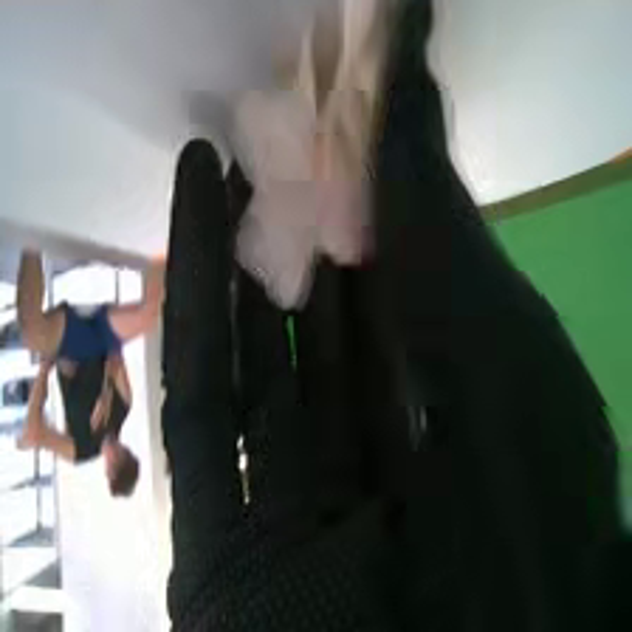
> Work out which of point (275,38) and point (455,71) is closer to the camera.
point (275,38)
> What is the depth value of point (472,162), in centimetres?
17.0
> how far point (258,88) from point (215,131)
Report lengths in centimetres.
2.6
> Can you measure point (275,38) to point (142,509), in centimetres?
322.2
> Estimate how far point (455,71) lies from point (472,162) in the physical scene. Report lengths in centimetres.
7.1
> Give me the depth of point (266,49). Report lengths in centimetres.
8.3
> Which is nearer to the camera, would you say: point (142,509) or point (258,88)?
point (258,88)
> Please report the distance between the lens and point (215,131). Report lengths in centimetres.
10.6
